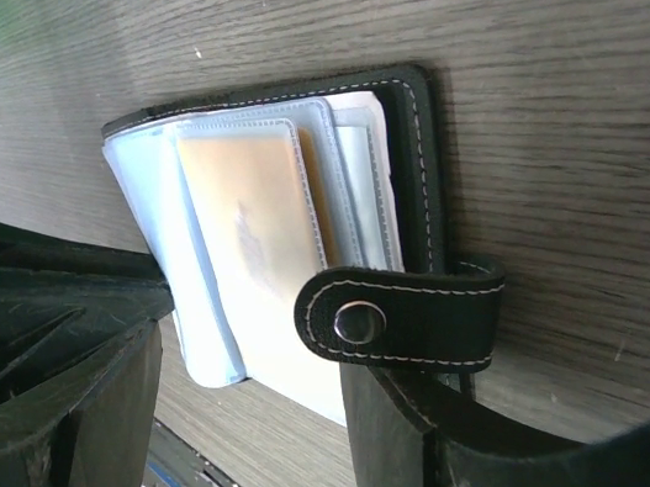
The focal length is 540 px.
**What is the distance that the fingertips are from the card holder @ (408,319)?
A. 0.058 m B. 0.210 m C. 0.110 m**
A

